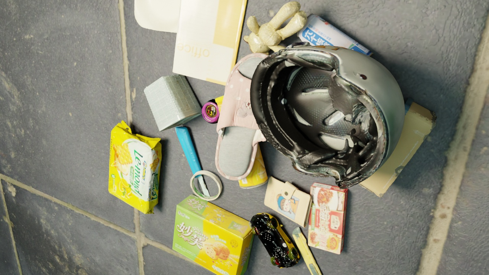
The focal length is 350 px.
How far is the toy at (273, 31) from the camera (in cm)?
66.2
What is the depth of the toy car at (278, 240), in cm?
84.7
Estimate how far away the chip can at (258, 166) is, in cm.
79.0
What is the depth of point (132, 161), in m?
0.96
